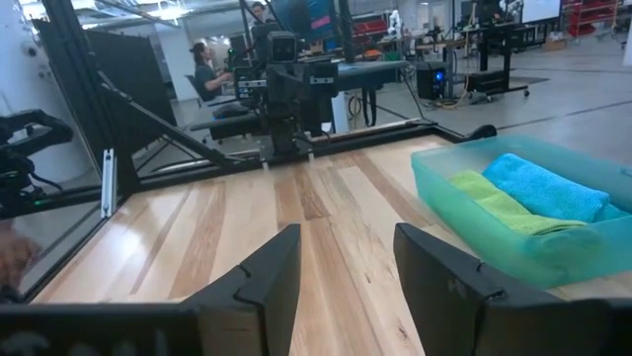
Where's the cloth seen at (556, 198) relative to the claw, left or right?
right
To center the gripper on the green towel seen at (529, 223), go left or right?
right
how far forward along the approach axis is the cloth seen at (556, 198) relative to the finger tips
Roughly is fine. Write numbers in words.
ten inches
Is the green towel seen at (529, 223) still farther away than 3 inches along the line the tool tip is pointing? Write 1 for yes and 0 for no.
1
